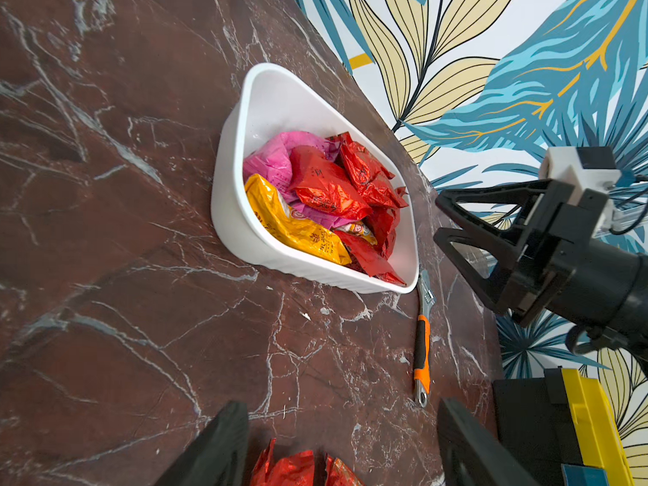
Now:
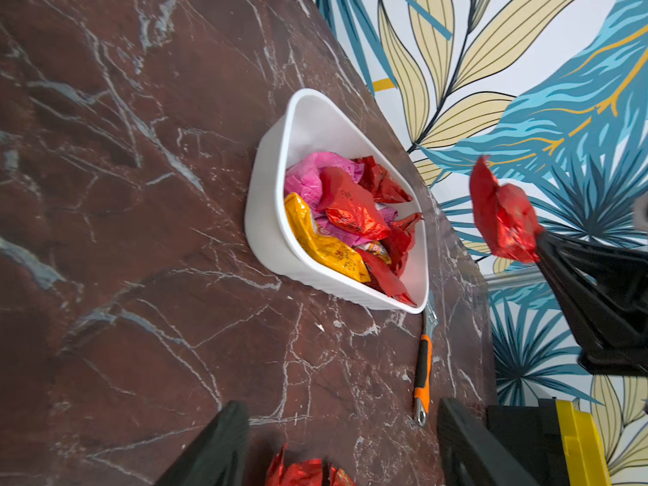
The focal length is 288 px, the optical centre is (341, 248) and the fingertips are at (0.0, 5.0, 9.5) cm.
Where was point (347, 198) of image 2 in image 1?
[318, 176]
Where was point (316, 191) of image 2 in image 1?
[285, 172]
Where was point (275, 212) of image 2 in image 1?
[235, 196]
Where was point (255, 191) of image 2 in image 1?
[219, 178]
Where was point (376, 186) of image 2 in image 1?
[354, 164]
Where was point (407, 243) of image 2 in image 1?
[390, 221]
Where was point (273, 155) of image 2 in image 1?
[231, 136]
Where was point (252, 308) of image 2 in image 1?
[227, 302]
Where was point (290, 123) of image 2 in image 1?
[246, 100]
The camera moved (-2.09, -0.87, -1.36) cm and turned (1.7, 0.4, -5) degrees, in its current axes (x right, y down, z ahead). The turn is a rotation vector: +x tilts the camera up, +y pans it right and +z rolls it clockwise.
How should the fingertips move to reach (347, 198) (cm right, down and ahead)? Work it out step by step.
Same point in image 1: (318, 176)
Lens distortion: small
Corrected for the turn = (318, 176) rotated by (-1.7, -0.4, 5) degrees = (322, 183)
Shift in x = 322 − 347 = -25 px
Pixels from centre = 322 − 341 = -19 px
Depth = (focal length × move right − pixels from centre × move ahead) ÷ shift = (288 × (-2.09) − (-19) × (-1.36)) ÷ (-25) = (-601.92 − 25.84) ÷ (-25) = -627.76 ÷ (-25) = 25.1 cm
Right of the camera ≈ 0.5 cm
Down from the camera ≈ -4.0 cm
From the fingertips = (right, down, depth) − fingertips = (0.5, -4.0, 25.1) − (0.0, 5.0, 9.5) = (0.5, -9.0, 15.6) cm
Between the fingers? no
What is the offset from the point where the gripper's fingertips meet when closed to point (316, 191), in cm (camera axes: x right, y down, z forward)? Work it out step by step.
Same point in image 1: (285, 172)
Lens distortion: small
Corrected for the turn = (285, 172) rotated by (-1.7, -0.4, 5) degrees = (290, 176)
Shift in x = 290 − 316 = -26 px
Pixels from centre = 290 − 341 = -51 px
Depth = (focal length × move right − pixels from centre × move ahead) ÷ shift = (288 × (-2.09) − (-51) × (-1.36)) ÷ (-26) = (-601.92 − 69.36) ÷ (-26) = -671.28 ÷ (-26) = 25.8 cm
Right of the camera ≈ -2.3 cm
Down from the camera ≈ -4.8 cm
From the fingertips = (right, down, depth) − fingertips = (-2.3, -4.8, 25.8) − (0.0, 5.0, 9.5) = (-2.3, -9.8, 16.3) cm
Between the fingers? no
